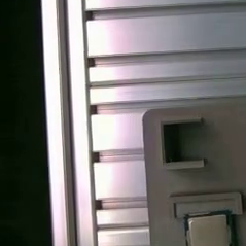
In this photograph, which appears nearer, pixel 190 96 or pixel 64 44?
pixel 190 96

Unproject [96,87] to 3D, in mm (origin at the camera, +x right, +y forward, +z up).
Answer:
(-21, 353, 30)

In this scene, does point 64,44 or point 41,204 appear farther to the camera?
point 41,204

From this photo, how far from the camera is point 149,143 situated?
338mm

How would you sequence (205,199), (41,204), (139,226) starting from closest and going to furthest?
1. (205,199)
2. (139,226)
3. (41,204)

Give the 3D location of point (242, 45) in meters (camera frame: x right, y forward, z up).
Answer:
(0.100, 0.333, 0.066)

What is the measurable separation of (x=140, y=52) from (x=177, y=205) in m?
0.131

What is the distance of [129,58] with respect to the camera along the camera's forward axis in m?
0.350

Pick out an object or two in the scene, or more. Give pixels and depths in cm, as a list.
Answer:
- cpu (207, 236): 31.2 cm

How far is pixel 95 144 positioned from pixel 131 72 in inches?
2.66

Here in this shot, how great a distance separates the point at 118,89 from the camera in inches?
13.78

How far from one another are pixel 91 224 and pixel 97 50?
146 mm

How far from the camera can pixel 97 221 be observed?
1.144 feet

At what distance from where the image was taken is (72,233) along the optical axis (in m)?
0.356

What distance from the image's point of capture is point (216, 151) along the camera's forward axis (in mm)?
327

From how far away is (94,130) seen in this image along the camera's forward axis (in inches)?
13.84

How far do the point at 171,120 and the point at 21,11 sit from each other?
42.46 inches

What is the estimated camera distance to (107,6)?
35.4 centimetres
